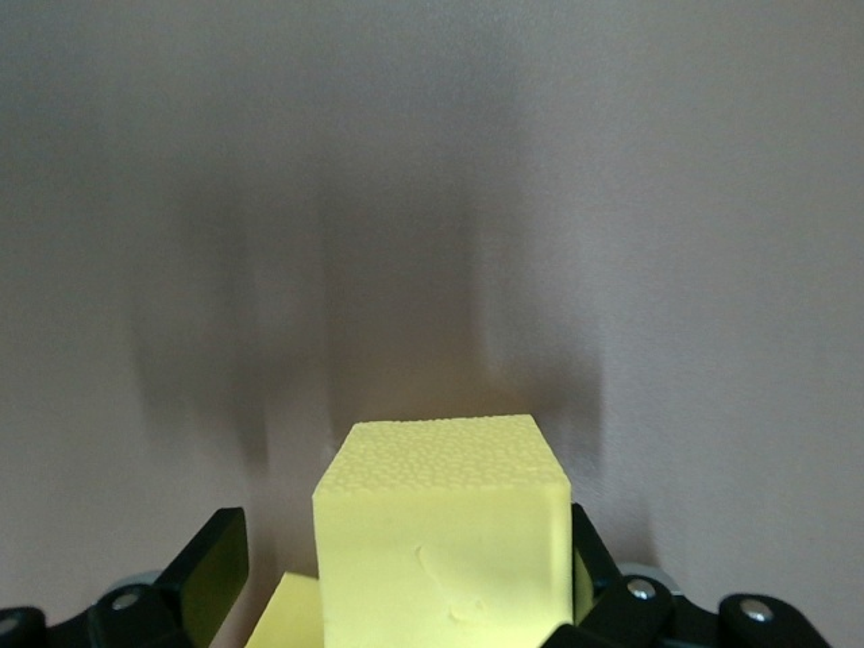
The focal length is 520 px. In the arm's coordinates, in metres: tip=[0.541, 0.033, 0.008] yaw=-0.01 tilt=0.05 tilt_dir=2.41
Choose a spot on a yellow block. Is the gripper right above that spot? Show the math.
Yellow block: at (442, 516)
Going straight down, the gripper lands at: (401, 516)
Offset right in the image ≈ 0.014 m
Offset up in the image ≈ 0.021 m
Image right, in the arm's axes = (cos(yaw), sin(yaw)) = (cos(-0.01), sin(-0.01)) = (1.000, -0.010)
Image up, in the arm's axes = (-sin(yaw), cos(yaw)) = (0.010, 1.000)
Move = offset right · image right + offset up · image up = 0.014 · (1.000, -0.010) + 0.021 · (0.010, 1.000) = (0.014, 0.021) m
New position = tip + move = (0.541, 0.033) + (0.014, 0.021) = (0.555, 0.054) m
Distance to move = √(0.014² + 0.021²) = 0.025 m
Lined up (within 0.02 m)? 0.025 ≥ 0.02, so no
